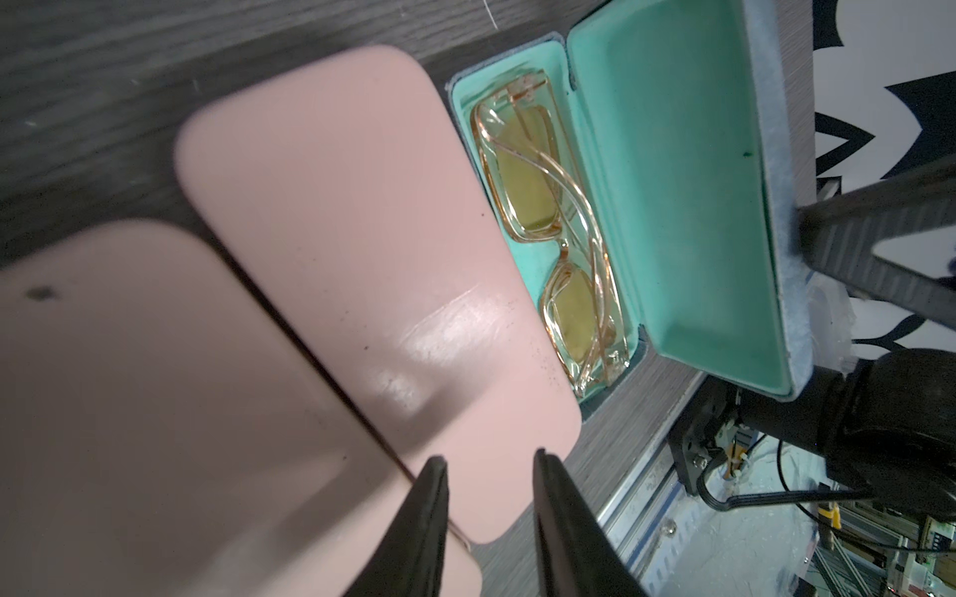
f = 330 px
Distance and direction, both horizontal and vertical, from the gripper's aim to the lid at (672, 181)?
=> 7.8 centimetres to the right, 6.2 centimetres up
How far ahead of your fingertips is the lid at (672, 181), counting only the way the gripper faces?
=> about 8.1 centimetres
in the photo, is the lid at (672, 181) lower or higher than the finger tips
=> higher
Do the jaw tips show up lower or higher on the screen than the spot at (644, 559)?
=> higher
